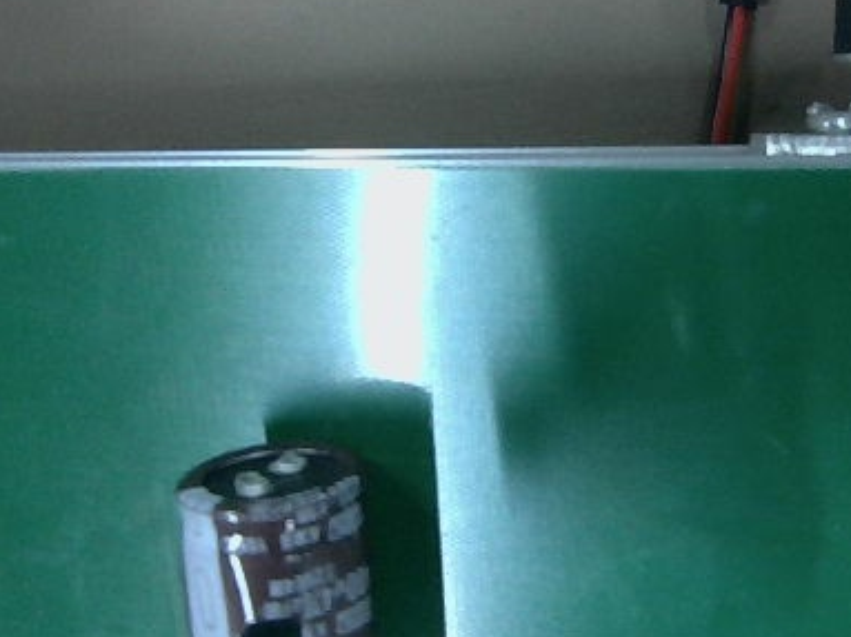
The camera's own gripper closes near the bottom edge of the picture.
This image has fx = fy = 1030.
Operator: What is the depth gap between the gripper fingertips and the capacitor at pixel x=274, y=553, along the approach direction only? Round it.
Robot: About 1 cm.
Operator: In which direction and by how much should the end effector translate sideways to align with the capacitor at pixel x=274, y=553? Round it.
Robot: 5 cm to the left.
